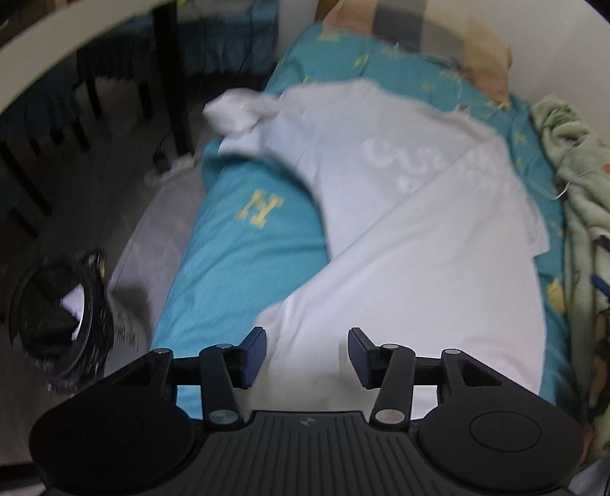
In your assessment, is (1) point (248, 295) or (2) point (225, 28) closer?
(1) point (248, 295)

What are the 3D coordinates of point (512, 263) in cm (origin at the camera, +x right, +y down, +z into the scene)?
(28.5, -0.4, 32.0)

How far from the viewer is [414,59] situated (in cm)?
64.2

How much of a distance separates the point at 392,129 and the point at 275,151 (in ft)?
0.740

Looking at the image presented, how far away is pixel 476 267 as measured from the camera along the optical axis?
11.55 inches

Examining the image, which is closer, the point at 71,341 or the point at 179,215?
the point at 71,341

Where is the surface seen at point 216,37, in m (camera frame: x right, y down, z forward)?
(-0.296, -0.738, 0.663)

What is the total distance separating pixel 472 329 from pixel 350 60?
24.34 inches

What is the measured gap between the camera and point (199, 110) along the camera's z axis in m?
0.956

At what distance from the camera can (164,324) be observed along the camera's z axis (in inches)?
10.51

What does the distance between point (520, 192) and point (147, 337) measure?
0.890 metres

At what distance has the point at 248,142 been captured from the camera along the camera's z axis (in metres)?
0.345

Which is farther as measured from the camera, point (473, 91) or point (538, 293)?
point (473, 91)

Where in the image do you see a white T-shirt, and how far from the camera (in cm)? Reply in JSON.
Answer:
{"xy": [400, 213], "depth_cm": 29.9}

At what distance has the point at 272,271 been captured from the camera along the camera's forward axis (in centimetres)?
28.6

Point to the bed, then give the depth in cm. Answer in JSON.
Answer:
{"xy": [244, 267], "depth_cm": 28.5}

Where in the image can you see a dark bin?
[57, 320]

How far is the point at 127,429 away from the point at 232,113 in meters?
0.396

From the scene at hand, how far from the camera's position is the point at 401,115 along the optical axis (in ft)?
1.487

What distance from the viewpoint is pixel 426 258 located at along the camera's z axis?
0.286 metres
